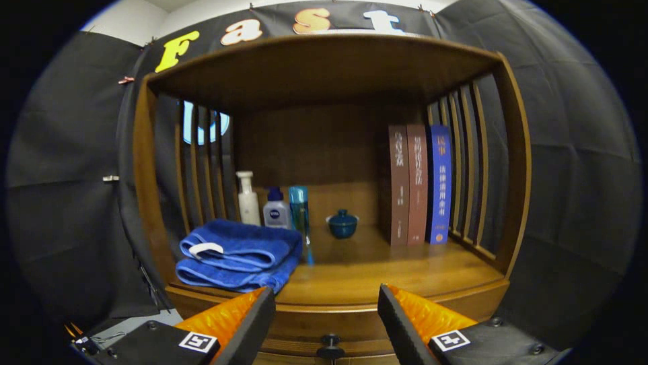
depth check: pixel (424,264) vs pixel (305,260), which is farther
Pixel (305,260)
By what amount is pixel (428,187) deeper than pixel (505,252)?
Approximately 0.174 meters
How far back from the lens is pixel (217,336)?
Approximately 0.067 meters
